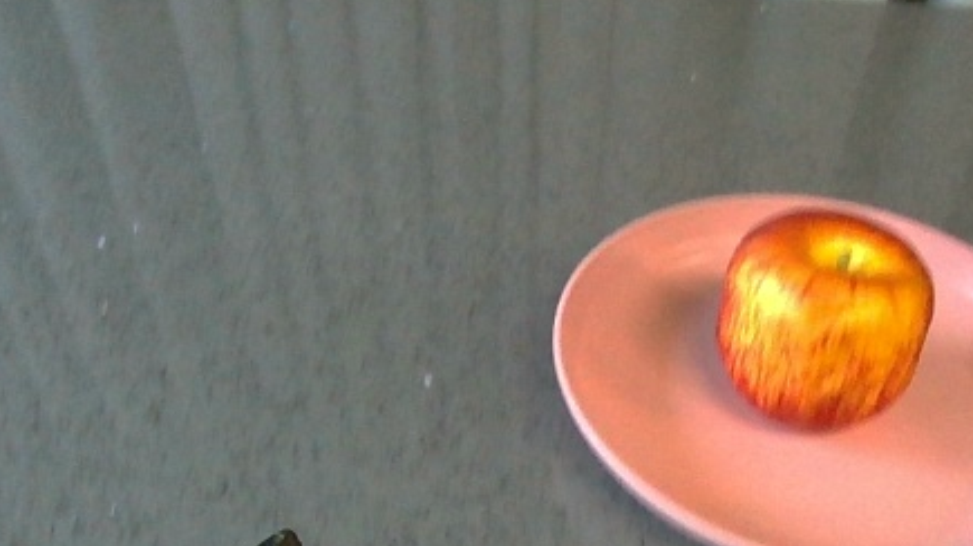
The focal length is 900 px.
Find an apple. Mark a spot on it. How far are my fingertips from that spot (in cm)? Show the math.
Where the fingertips would meet: at (665, 543), depth ≈ 10.2 cm
Apple: at (824, 314), depth ≈ 27.2 cm
Forward = object depth - fingertip depth = 27.2 - 10.2 = 17.0 cm
Right of the fingertips ≈ 6.3 cm
Down from the fingertips ≈ -3.4 cm
Straight-line distance = √(forward² + right² + down²) = √(17.0² + 6.3² + (-3.4)²) = 18.4 cm
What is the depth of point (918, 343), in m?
0.286
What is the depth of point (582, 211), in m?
0.424
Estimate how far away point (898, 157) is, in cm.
48.3
